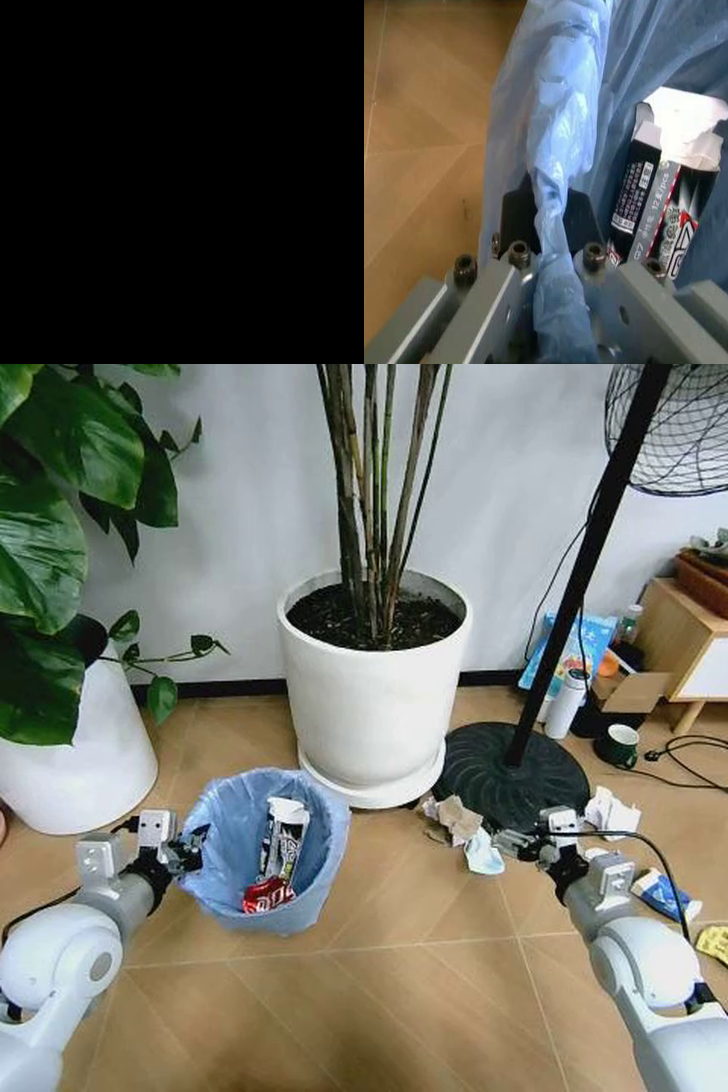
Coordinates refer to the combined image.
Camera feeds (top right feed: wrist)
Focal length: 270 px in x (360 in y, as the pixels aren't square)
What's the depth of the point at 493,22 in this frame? ~765 millimetres
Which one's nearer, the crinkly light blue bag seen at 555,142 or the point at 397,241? the crinkly light blue bag seen at 555,142
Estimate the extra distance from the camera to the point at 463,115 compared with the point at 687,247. ~381 millimetres
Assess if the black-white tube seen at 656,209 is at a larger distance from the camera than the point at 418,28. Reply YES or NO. NO
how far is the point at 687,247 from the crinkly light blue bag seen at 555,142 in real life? ~160 millimetres
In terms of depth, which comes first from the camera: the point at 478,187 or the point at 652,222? the point at 652,222
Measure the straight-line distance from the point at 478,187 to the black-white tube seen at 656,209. ~385 millimetres
